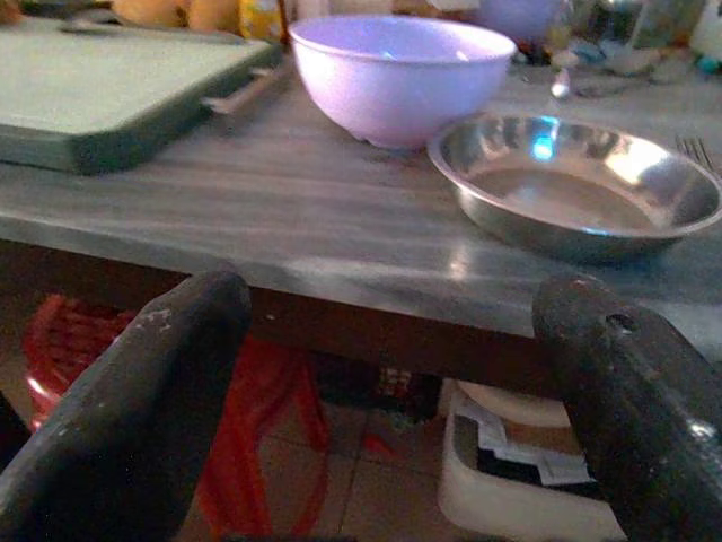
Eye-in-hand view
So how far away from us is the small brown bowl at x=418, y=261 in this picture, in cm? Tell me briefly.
This photo doesn't show any small brown bowl.
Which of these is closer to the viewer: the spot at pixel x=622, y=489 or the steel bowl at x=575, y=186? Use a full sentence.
Weighing the spot at pixel x=622, y=489 against the steel bowl at x=575, y=186 for camera distance, the nearer is the spot at pixel x=622, y=489.
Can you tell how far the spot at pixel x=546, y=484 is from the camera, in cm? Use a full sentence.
The range from the camera to the spot at pixel x=546, y=484 is 64.1 centimeters.
